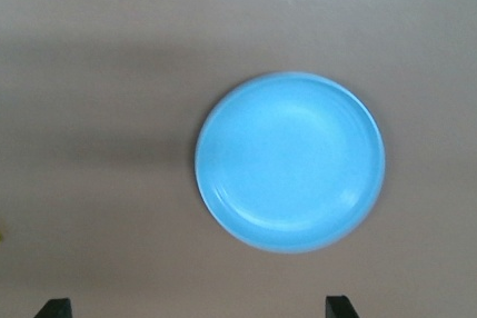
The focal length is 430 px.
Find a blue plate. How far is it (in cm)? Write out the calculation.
Position in the image: (290, 147)
Edges: (196, 162), (384, 162)
Size in the image = 384 - 196 = 188 px
True size ≈ 19.6 cm
Depth = focal length · true size / size in the image = 430 · 19.6 / 188 = 44.8 cm
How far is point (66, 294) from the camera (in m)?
0.533
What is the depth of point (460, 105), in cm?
44.9
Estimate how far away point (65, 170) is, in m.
0.486
